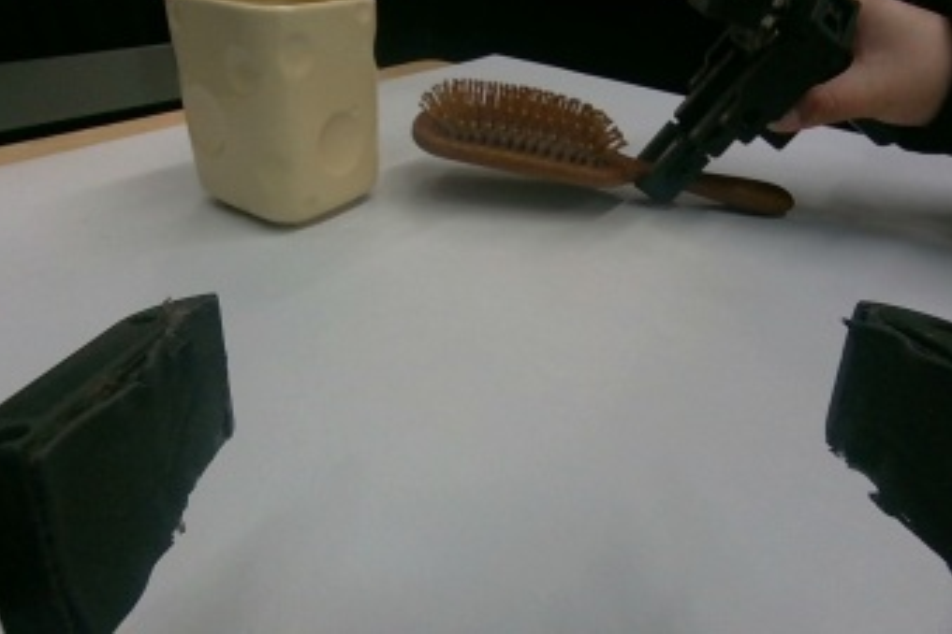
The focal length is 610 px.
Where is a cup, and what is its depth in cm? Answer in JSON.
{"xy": [270, 37], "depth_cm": 27.1}
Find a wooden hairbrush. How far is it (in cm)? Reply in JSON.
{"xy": [523, 130], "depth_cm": 35.6}
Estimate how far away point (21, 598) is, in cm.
5.8
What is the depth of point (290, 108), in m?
0.290
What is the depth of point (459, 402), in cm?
22.5
